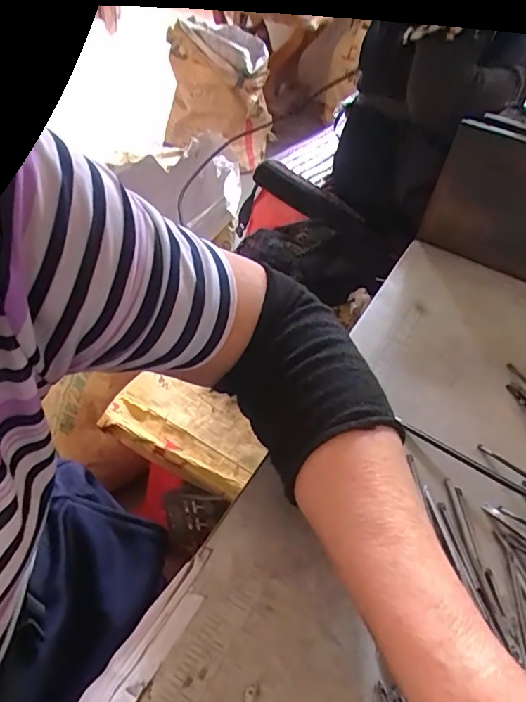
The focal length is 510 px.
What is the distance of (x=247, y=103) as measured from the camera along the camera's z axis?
157.1 cm

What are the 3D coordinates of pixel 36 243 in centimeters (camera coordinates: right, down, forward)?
(-9.2, -4.4, 20.9)

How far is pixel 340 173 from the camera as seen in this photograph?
89.1 centimetres

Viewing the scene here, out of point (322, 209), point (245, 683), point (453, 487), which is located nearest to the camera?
point (245, 683)

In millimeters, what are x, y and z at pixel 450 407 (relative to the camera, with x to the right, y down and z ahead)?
(136, 41, 374)

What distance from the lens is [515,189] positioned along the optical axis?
1.680 feet

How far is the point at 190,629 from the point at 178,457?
0.29 meters

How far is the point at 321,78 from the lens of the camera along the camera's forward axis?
1632 mm

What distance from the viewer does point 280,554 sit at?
28.1cm

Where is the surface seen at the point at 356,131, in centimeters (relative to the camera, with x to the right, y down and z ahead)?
(14.5, -33.9, 79.7)

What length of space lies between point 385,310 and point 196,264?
0.22m

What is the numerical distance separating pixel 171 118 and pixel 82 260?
162.0cm

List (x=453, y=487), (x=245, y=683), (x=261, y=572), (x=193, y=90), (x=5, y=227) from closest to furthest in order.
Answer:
1. (x=5, y=227)
2. (x=245, y=683)
3. (x=261, y=572)
4. (x=453, y=487)
5. (x=193, y=90)

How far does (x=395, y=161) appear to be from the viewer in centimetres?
70.9

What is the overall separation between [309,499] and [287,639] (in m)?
0.07

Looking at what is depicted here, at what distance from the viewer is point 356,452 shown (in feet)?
0.75

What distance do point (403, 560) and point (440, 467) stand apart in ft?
0.47

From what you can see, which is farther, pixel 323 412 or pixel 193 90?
pixel 193 90

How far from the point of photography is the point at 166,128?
1649 mm

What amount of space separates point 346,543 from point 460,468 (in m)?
0.14

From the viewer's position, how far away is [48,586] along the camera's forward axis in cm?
34.3

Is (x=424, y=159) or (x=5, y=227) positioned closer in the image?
(x=5, y=227)

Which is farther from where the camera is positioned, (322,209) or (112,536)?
(322,209)
